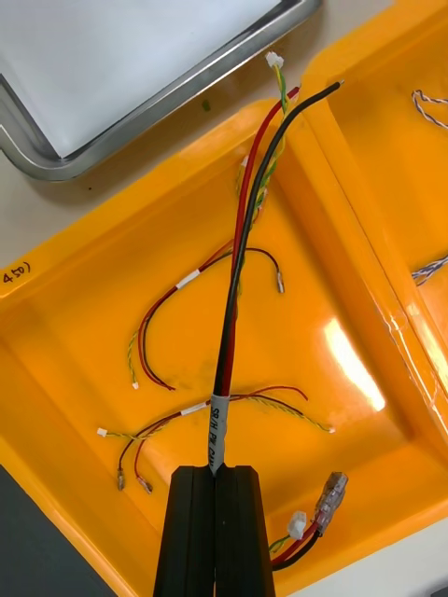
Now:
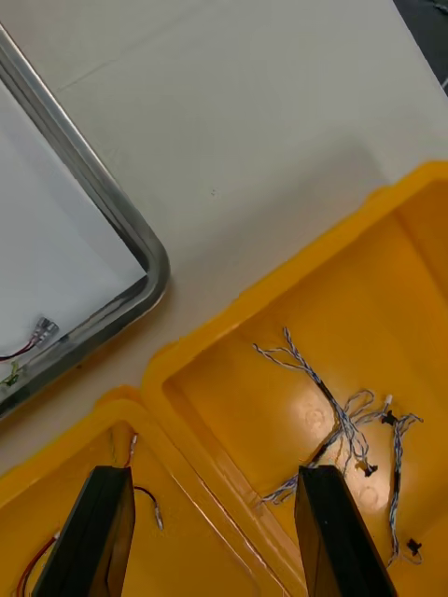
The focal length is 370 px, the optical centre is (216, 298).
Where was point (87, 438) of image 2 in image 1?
[238, 138]
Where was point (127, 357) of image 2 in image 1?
[267, 96]
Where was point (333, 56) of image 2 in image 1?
out of view
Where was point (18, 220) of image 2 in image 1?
out of view
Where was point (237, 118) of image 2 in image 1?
out of view
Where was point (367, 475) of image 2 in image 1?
out of view
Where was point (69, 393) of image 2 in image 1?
[201, 130]
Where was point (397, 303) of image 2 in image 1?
out of view
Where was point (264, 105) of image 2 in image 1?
out of view
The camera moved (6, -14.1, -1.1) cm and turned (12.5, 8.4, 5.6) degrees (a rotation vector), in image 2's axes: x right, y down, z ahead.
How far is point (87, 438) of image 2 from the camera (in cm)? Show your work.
Same point in image 1: (238, 138)
Lens distortion: small
Without the rotation = (238, 138) rotated by (-12.5, -8.4, -5.6) degrees = (173, 228)
Disparity in y = 228 - 438 = -210 px
Pixels from centre = 228 - 298 = -70 px
Depth = (focal length * move down - pixels from centre * move ahead) / disparity = (370 * (-14.1) - (-70) * (-1.1)) / (-210) = (-5217 - 77) / (-210) = -5294 / (-210) = 25.2 cm
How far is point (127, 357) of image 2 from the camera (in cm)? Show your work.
Same point in image 1: (267, 96)
Lens distortion: small
Without the rotation = (267, 96) rotated by (-12.5, -8.4, -5.6) degrees = (196, 191)
Disparity in y = 191 - 357 = -166 px
Pixels from centre = 191 - 298 = -107 px
Depth = (focal length * move down - pixels from centre * move ahead) / disparity = (370 * (-14.1) - (-107) * (-1.1)) / (-166) = (-5217 - 117.7) / (-166) = -5334.7 / (-166) = 32.1 cm
